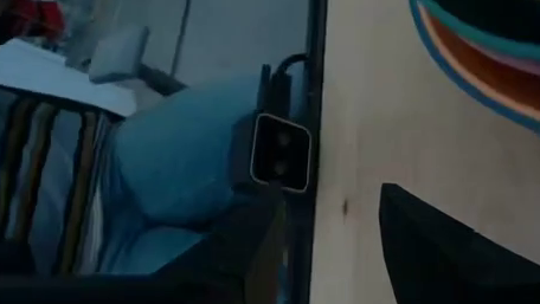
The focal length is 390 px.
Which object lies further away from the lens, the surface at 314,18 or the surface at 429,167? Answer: the surface at 314,18
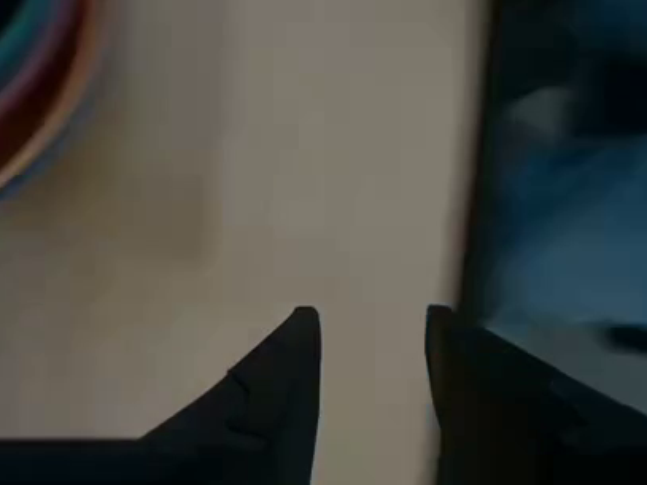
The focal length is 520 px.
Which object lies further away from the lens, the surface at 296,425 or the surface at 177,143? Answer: the surface at 177,143
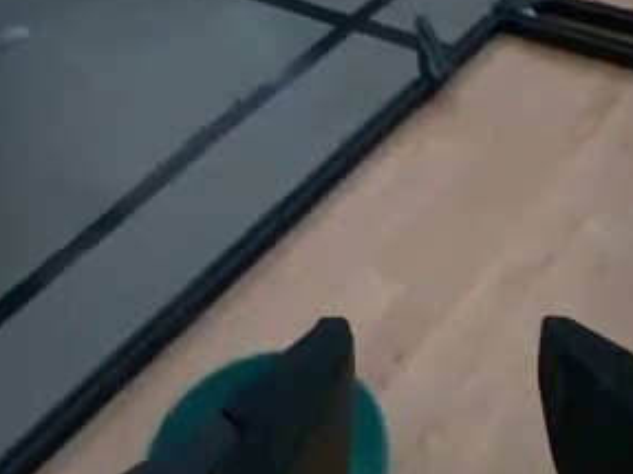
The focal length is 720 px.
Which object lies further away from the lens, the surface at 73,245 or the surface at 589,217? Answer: the surface at 73,245
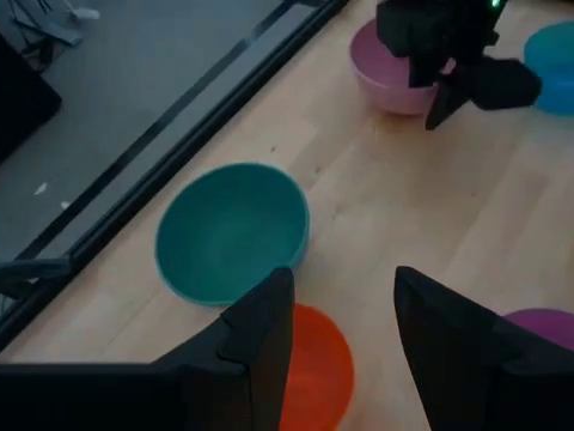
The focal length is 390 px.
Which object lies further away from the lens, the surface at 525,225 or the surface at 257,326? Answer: the surface at 525,225
